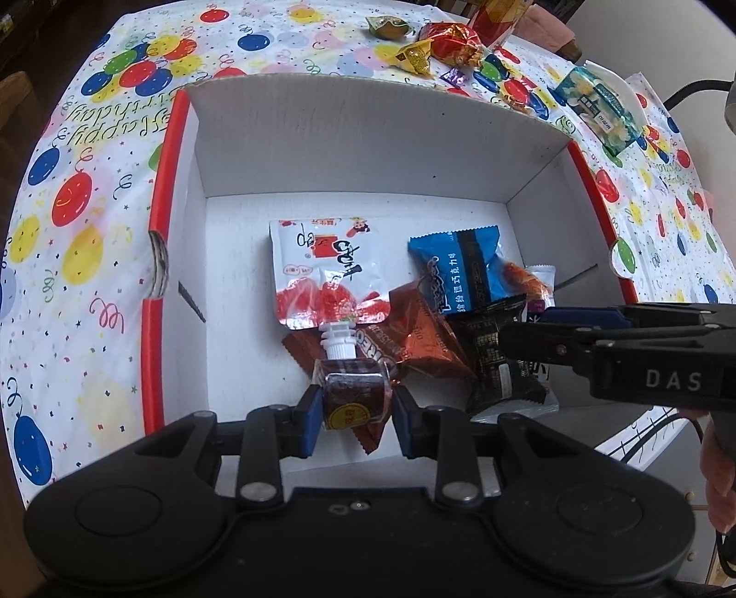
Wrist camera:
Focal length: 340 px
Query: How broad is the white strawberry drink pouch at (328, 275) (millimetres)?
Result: Around 65 millimetres across.
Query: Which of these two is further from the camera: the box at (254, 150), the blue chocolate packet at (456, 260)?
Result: The blue chocolate packet, by depth.
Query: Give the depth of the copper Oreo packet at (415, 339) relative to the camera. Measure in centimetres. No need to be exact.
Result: The camera is 19 centimetres from the copper Oreo packet at (415, 339).
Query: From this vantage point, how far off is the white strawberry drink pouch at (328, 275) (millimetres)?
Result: The depth is 195 millimetres.
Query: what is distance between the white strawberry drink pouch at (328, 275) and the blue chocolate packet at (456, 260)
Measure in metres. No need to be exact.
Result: Around 0.09 metres.
